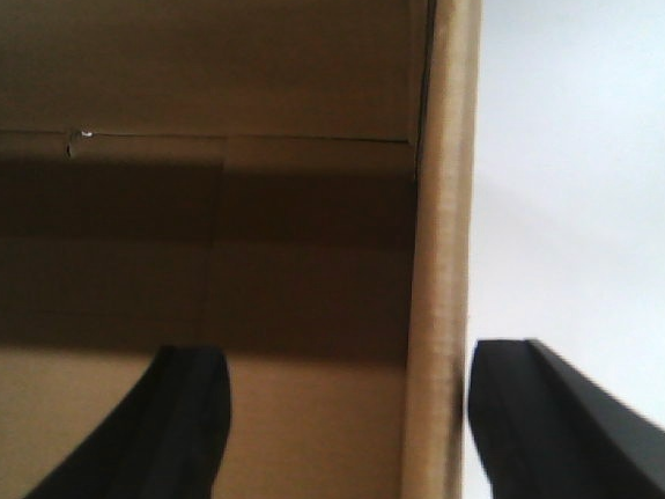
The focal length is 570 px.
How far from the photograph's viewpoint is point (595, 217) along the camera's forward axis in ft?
1.249

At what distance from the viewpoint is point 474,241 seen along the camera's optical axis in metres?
0.356

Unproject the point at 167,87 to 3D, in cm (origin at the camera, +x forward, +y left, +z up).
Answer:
(32.5, 9.4, 9.2)

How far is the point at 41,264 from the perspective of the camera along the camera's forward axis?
396 mm

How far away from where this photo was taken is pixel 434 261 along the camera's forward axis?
116 mm

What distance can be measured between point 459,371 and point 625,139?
339mm

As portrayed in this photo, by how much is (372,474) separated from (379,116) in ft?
0.670

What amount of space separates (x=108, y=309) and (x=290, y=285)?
12.1cm

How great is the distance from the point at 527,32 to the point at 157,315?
0.326m

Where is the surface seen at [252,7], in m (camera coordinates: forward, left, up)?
(0.224, 0.031, 0.096)

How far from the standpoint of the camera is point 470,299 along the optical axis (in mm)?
322

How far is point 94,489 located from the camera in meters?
0.077

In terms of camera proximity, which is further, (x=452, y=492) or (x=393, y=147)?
(x=393, y=147)

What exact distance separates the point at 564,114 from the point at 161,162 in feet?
0.930

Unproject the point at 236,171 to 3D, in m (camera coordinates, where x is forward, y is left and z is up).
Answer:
(0.385, 0.065, 0.052)

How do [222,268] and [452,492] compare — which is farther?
[222,268]

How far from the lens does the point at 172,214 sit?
0.386 m

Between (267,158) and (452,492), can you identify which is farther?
(267,158)

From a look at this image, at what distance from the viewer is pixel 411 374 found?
0.122 meters

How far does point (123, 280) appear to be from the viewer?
14.99 inches

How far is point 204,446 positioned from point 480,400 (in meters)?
0.049
